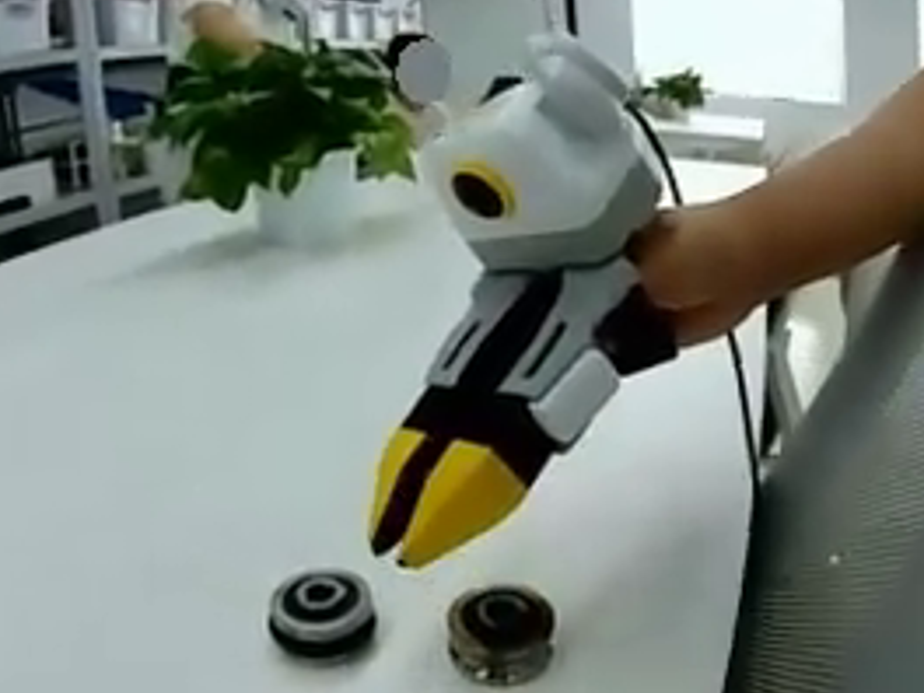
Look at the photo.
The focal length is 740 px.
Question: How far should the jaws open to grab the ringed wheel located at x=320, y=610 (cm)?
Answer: 4

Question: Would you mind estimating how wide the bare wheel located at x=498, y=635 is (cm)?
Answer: 4

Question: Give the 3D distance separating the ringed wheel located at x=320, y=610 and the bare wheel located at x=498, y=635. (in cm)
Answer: 7

